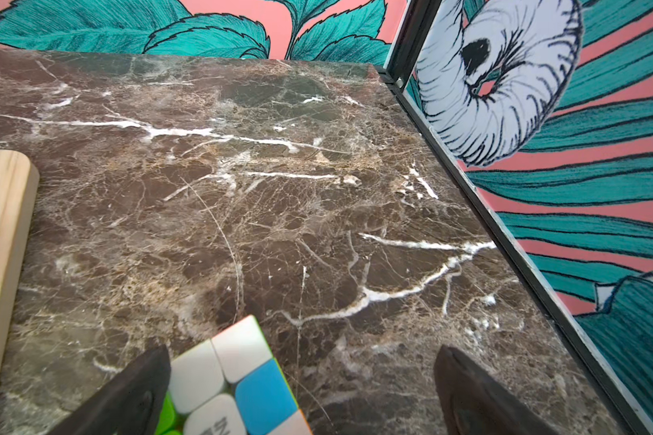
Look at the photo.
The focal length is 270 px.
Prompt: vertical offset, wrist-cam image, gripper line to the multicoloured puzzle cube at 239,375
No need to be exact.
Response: 1 centimetre down

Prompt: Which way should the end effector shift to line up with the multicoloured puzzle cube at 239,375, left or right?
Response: left

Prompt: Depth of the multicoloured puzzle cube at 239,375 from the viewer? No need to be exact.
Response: 10 centimetres

